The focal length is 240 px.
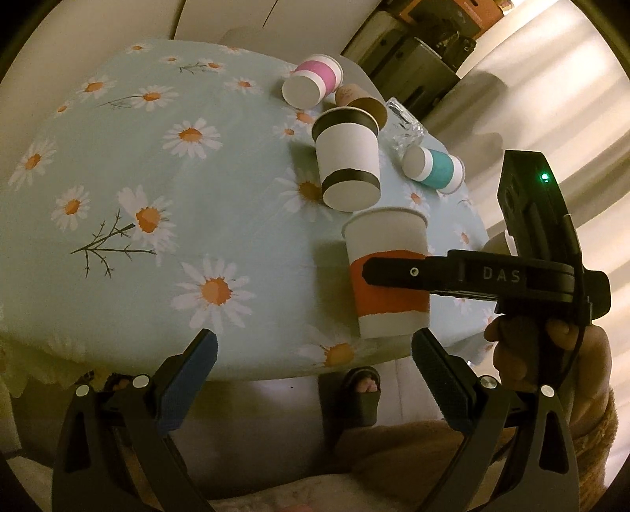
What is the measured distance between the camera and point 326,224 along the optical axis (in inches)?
8.71

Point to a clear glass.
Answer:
(403, 127)

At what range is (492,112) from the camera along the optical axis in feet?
2.246

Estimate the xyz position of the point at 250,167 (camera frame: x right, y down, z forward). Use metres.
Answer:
(-0.060, -0.089, 0.206)

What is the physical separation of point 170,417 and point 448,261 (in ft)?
0.446

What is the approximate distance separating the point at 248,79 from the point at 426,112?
3.595 ft

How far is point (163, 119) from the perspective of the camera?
178 mm

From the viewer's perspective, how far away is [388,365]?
702 mm

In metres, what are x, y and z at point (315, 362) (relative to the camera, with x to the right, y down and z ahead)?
(-0.001, 0.071, 0.167)

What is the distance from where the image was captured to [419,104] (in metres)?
0.942

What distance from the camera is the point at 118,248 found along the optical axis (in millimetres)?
125

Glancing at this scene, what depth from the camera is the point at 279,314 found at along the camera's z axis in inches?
6.56

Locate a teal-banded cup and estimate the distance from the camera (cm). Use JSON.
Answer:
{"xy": [434, 169], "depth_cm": 31.1}

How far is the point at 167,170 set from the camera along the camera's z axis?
163 millimetres

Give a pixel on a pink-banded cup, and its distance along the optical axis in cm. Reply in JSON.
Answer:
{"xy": [313, 80], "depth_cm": 24.1}

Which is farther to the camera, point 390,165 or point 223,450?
point 223,450

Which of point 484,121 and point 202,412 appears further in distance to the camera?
point 484,121

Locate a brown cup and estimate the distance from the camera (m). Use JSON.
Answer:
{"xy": [362, 102], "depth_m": 0.270}

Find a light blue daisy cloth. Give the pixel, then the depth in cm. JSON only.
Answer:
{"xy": [158, 177], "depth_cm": 15.7}

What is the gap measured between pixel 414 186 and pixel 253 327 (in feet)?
1.038

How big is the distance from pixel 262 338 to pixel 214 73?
0.350 m

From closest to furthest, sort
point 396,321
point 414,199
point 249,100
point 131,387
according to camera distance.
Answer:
point 131,387, point 396,321, point 249,100, point 414,199
